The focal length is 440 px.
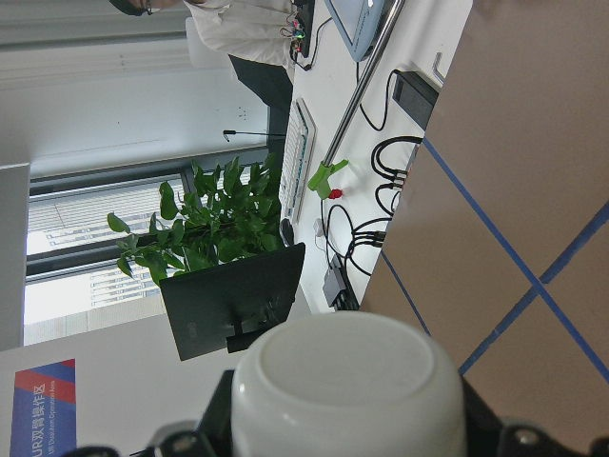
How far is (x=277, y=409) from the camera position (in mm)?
97

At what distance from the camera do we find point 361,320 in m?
0.131

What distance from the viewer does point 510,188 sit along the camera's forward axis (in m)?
0.454

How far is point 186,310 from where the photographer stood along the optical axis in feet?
3.276

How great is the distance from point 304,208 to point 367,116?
56.0 cm

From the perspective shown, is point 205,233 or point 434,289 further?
point 205,233

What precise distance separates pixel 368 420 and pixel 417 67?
682 mm

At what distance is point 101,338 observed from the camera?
2470 millimetres

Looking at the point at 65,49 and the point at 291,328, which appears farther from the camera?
the point at 65,49

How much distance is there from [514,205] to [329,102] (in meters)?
0.662

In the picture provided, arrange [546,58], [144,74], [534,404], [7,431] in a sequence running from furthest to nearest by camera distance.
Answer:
[144,74] → [7,431] → [534,404] → [546,58]

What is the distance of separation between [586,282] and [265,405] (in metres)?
0.389

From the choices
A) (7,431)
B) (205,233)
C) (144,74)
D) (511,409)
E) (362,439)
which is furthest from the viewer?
(144,74)

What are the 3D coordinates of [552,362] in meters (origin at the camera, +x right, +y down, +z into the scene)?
(0.249, 0.135, 0.446)

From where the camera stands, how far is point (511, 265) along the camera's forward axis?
475mm

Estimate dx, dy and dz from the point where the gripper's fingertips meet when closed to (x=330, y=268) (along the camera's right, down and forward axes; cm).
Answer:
(5.5, 5.3, 105.5)

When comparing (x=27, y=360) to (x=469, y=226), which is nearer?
(x=469, y=226)

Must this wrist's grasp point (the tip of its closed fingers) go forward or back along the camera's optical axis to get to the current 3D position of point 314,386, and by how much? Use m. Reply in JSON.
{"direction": "back", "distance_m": 0.057}

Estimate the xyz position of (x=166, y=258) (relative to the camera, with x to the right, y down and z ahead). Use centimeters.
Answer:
(-92.6, 19.7, 292.0)

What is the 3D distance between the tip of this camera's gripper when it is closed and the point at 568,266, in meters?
0.335

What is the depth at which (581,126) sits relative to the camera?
36.5 centimetres

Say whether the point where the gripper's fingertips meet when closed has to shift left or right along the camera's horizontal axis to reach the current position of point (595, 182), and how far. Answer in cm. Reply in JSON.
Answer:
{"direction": "right", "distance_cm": 22.7}

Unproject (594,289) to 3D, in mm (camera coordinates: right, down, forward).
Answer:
(251, 53, 384)

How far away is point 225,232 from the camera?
9.847ft

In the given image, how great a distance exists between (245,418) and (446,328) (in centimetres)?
56.4

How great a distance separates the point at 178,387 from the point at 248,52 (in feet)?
5.646

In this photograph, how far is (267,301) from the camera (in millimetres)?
1108
